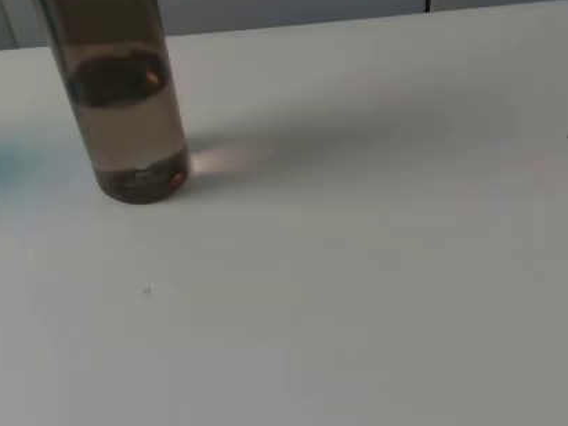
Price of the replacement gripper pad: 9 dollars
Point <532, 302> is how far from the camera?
16.8 in
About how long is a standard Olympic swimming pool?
50 metres
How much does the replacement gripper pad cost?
9 dollars
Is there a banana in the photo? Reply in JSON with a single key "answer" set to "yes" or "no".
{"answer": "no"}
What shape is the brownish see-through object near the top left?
It is shaped like a tall cylinder.
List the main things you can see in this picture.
a brownish see-through container, a white surface
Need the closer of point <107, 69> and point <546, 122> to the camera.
point <107, 69>
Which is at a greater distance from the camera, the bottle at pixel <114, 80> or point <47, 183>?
point <47, 183>
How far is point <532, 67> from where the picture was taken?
22.8 in
